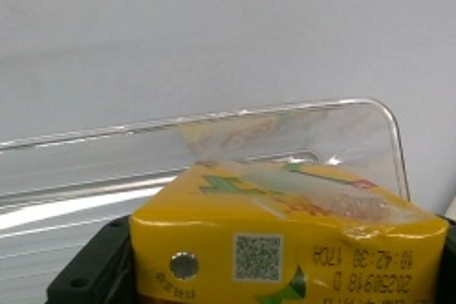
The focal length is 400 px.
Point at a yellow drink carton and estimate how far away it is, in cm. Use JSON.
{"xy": [286, 255], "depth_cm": 7.2}
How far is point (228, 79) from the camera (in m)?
0.20
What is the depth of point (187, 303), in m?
0.08
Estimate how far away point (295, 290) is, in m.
0.07
